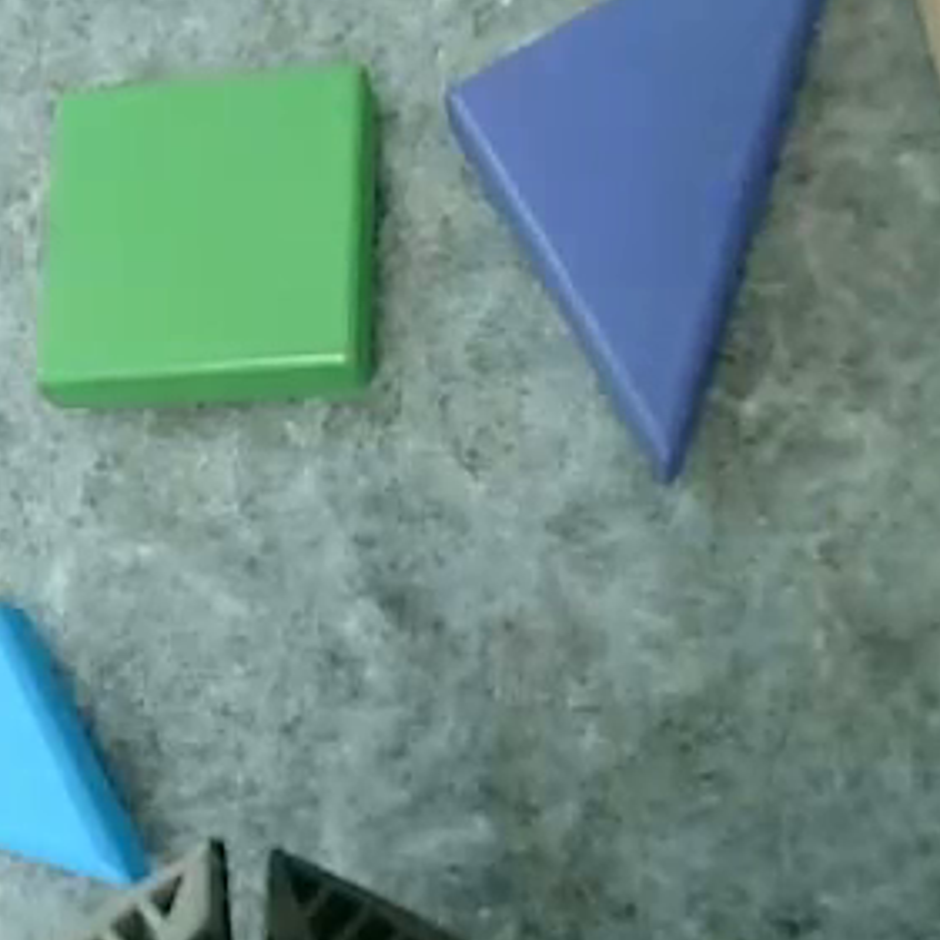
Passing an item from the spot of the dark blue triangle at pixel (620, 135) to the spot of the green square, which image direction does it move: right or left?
left
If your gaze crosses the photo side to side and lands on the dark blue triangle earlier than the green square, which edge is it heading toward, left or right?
left
